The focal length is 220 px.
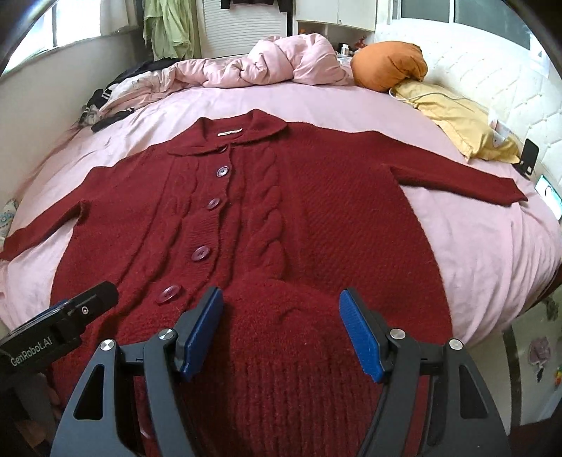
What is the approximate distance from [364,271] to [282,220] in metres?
0.10

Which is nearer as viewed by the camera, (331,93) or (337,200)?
(337,200)

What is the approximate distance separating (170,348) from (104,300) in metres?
0.08

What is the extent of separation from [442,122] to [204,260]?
78.5 centimetres

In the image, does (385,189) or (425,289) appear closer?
(425,289)

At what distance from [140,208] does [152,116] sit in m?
0.55

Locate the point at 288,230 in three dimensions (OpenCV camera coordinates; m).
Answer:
(0.009, -0.005, 0.222)

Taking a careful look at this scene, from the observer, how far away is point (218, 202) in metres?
0.26

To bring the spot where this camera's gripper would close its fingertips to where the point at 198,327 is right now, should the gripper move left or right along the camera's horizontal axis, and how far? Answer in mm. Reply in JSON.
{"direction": "left", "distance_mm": 33}

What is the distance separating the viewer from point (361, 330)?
7.7cm

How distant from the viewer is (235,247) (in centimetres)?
20.9

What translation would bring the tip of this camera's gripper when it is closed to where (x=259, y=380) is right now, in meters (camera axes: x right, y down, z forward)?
(-0.010, 0.025, -0.052)

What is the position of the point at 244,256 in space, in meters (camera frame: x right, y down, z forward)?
(-0.032, 0.020, 0.195)

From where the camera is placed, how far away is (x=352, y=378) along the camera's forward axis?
7.6cm

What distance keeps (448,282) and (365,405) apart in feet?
0.65

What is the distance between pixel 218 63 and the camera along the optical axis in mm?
742

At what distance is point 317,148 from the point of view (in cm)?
34.7

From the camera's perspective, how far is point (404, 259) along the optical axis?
19.9cm

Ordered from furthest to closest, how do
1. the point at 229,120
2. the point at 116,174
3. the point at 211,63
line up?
the point at 211,63 > the point at 229,120 > the point at 116,174

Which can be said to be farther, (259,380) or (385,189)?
(385,189)

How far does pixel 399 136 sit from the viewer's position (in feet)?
1.38

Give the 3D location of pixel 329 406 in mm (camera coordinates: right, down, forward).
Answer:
(21, 71, 67)

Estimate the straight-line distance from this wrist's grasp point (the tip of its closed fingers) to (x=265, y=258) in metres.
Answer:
0.07

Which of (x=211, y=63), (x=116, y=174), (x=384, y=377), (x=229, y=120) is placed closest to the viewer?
(x=384, y=377)

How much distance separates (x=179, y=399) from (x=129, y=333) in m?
0.09

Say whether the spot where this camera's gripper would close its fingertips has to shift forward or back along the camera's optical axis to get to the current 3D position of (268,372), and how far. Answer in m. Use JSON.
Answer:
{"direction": "back", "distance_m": 0.051}

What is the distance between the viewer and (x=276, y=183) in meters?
0.29
